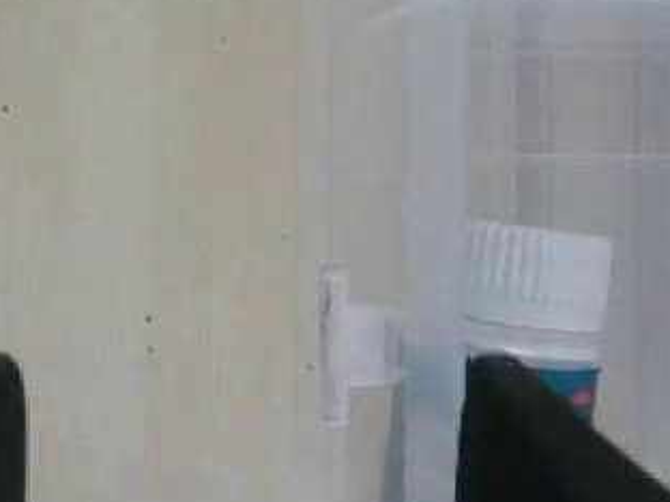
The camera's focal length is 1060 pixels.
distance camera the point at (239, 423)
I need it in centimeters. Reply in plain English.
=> In this image, the depth of the point at (239, 423) is roughly 38 centimeters.
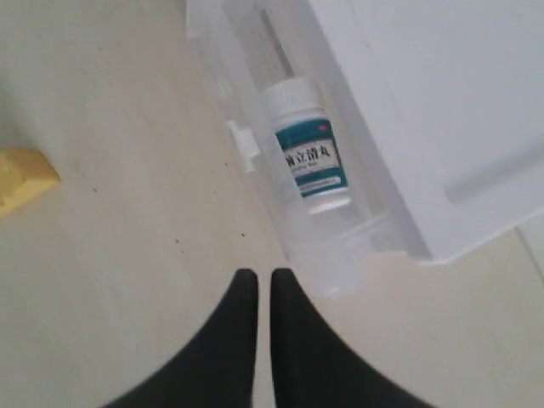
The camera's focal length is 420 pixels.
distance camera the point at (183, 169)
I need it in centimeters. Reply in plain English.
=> In this image, the depth of the point at (183, 169) is roughly 41 centimeters.
